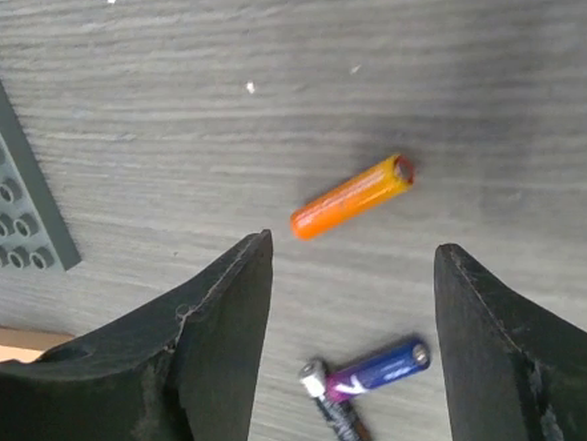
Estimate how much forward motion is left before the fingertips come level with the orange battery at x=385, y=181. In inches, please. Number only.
0.8

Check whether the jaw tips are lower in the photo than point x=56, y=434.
no

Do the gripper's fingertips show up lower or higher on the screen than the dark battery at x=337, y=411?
higher

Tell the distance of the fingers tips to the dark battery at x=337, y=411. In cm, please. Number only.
9.2

